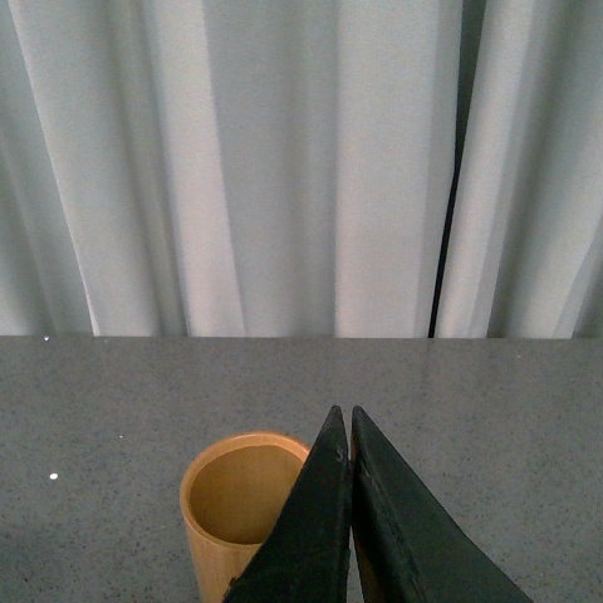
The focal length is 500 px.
In the tool frame, the cup at pixel (239,480)'s up/down displacement from the approach line is 17 cm down.
To reach the cup at pixel (239,480), the hand has to go left.
Counting only the direction the gripper points, the cup at pixel (239,480) is ahead of the jaw tips by 13 cm.
